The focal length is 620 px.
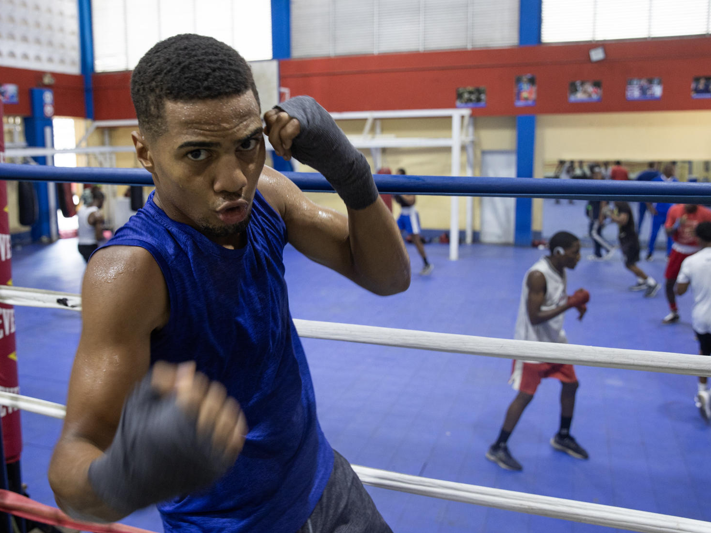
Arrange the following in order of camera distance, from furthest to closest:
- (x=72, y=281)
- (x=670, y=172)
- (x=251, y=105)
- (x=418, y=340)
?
(x=670, y=172) > (x=72, y=281) > (x=418, y=340) > (x=251, y=105)

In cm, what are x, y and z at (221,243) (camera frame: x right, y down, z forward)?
(-22, -4, 100)

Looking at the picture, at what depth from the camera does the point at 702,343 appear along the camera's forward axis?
4.09m

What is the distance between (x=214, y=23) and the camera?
1187 cm

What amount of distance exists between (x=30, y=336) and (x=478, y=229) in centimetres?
794

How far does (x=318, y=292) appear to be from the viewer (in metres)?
7.32

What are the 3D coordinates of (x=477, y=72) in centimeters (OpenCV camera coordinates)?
(207, -331, 1067)

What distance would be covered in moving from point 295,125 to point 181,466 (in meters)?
0.54

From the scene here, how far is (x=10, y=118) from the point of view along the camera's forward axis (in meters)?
11.0

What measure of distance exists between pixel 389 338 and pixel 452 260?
8312 millimetres

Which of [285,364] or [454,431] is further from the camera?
[454,431]

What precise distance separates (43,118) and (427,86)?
7.14 meters

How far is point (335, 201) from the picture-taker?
38.9 ft

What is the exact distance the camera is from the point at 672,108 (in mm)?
9957

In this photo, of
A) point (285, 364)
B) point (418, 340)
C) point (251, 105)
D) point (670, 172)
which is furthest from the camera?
point (670, 172)

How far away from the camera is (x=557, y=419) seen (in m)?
3.92

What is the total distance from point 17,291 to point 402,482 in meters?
1.08

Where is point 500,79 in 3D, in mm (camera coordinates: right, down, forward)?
(2447, -3171, 10595)

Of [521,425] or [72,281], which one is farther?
[72,281]

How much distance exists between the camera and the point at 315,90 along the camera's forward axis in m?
11.4

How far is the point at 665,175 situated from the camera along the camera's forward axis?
9.20 metres

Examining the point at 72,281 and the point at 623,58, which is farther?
the point at 623,58

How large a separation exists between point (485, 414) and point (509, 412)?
2.07 ft
